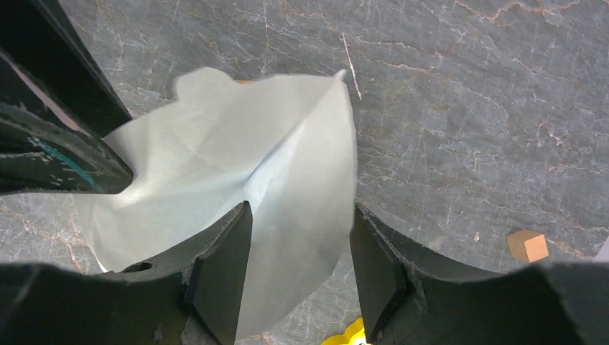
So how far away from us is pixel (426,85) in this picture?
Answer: I'd estimate 0.328 m.
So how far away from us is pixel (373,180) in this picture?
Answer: I'd estimate 0.322 m.
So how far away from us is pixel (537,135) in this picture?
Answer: I'd estimate 0.352 m.
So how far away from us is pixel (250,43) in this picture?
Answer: I'd estimate 0.299 m.
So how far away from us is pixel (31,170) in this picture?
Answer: I'd estimate 0.088 m.
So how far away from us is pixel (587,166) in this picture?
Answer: I'd estimate 0.363 m.
